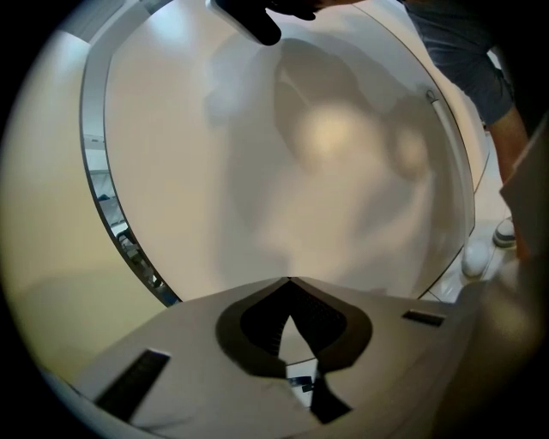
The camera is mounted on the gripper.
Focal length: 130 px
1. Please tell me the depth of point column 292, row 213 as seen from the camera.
Around 162 mm.
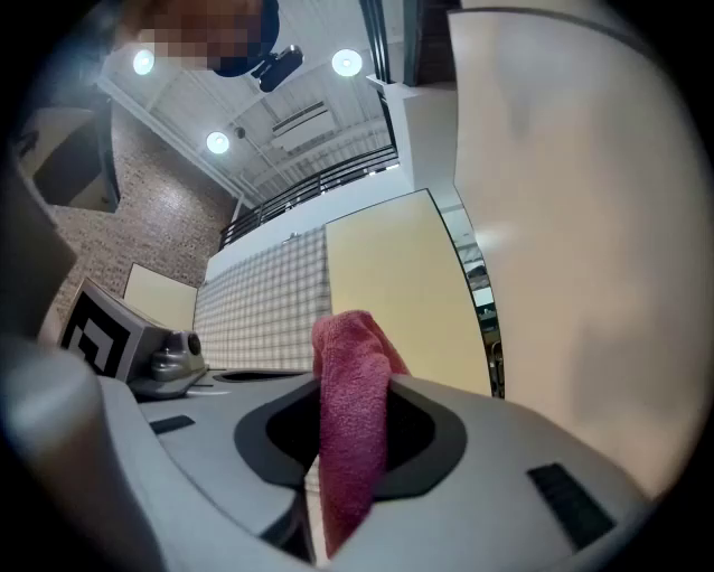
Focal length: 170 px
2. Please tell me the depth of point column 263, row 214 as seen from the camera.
Around 2764 mm.
